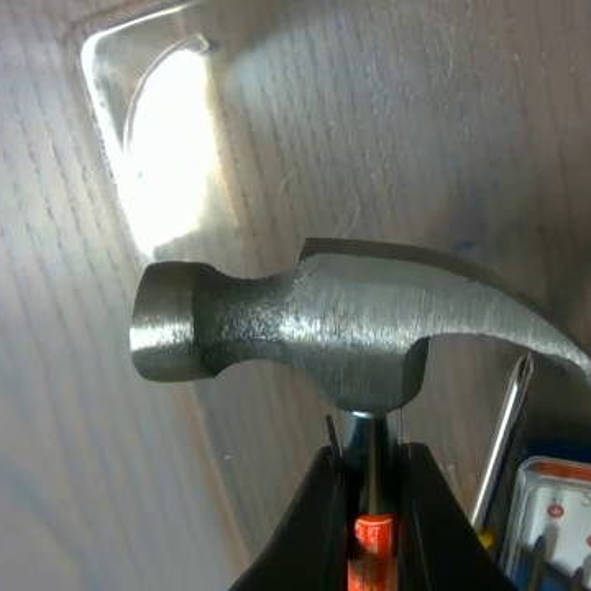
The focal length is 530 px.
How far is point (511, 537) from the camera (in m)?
0.14
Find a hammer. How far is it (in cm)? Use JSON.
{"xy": [340, 317], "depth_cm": 8.2}
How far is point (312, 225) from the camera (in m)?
0.13
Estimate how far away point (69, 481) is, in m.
0.17
